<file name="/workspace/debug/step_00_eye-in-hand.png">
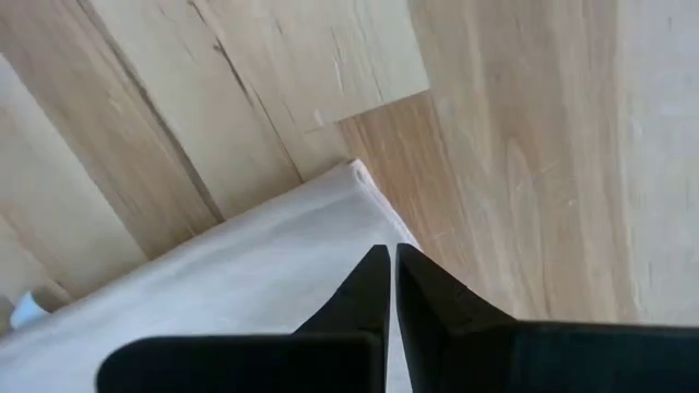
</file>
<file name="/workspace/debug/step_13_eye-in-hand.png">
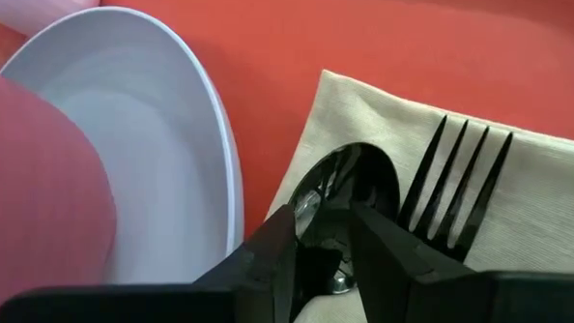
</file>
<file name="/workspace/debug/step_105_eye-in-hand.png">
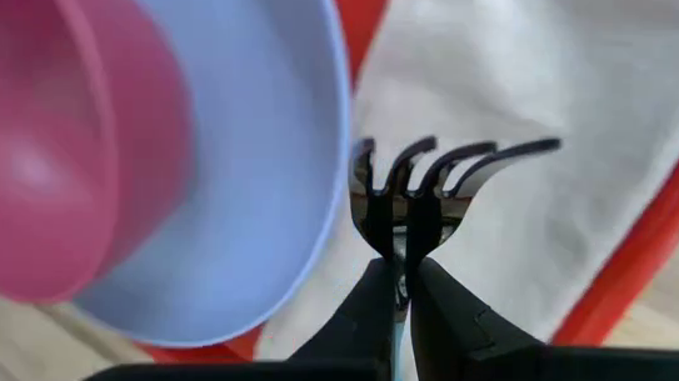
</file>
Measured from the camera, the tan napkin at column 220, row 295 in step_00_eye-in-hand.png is 139 millimeters away.
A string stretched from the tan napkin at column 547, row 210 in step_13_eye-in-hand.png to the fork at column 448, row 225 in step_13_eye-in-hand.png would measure 29 millimeters.
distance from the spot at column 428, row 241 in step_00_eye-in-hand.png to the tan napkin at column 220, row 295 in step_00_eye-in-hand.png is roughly 84 millimeters
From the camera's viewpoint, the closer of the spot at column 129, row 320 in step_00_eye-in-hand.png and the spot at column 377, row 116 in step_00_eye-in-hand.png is the spot at column 377, row 116 in step_00_eye-in-hand.png.
